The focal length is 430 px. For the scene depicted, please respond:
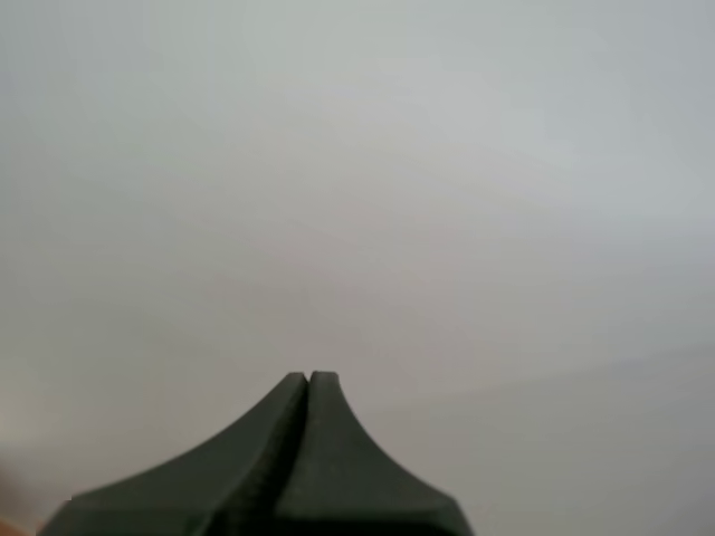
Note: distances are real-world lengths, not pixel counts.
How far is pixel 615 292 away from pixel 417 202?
19.0cm

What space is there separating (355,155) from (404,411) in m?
0.246

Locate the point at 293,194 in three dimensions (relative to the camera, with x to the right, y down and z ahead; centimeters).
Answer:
(-6.1, -7.1, 39.7)

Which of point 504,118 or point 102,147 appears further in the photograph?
point 102,147

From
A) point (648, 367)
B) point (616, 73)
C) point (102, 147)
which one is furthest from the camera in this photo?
point (102, 147)

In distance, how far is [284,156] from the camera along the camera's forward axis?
15.43 inches

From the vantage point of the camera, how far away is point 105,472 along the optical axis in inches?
19.15

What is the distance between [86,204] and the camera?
42.9 cm

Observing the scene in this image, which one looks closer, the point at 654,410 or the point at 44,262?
the point at 654,410

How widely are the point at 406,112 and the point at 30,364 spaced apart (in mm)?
483

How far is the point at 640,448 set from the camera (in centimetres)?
39.5

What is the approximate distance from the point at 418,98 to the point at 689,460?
1.337 ft

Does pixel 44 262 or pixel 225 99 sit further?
pixel 44 262

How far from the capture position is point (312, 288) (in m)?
0.411

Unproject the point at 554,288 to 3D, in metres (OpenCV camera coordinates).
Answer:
(0.172, 0.014, 0.382)

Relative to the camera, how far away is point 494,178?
1.225 feet

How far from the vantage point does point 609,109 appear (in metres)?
0.355

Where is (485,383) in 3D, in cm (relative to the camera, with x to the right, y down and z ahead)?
(11.7, 10.4, 40.4)

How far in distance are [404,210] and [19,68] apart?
392 millimetres

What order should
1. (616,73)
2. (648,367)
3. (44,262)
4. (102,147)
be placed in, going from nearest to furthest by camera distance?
(616,73)
(648,367)
(102,147)
(44,262)

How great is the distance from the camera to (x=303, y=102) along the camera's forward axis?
1.250 ft

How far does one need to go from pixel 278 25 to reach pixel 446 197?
0.684 ft

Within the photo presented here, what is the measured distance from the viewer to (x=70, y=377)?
1.545 feet
